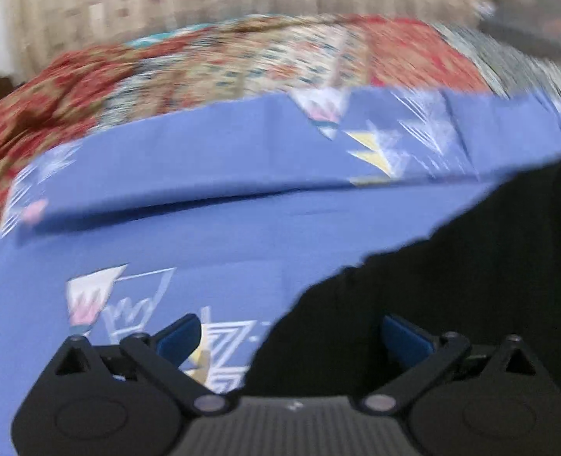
the point at (242,284)-to-point at (204,214) depth gap	70 mm
line length the point at (204,214) to the point at (427,123)	283 mm
sensor-to-point at (427,123) distance	308 mm
the point at (283,105) distance to camera	330 mm
depth to the point at (397,198)	265 mm
